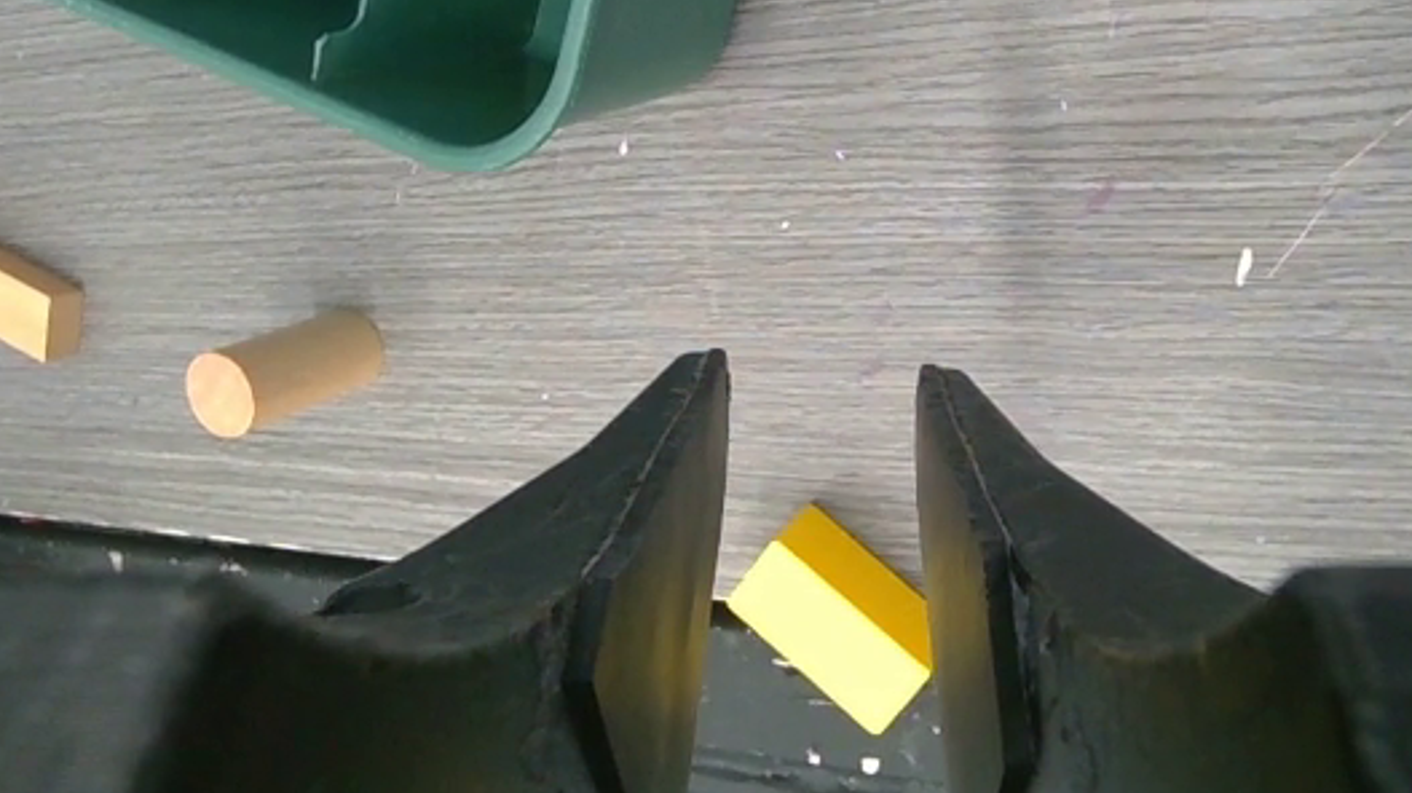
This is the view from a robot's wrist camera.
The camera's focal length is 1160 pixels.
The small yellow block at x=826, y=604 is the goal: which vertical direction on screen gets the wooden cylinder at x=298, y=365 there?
down
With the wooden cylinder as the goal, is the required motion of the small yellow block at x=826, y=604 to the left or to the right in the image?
left
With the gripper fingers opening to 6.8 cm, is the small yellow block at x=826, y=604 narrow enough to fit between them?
Yes
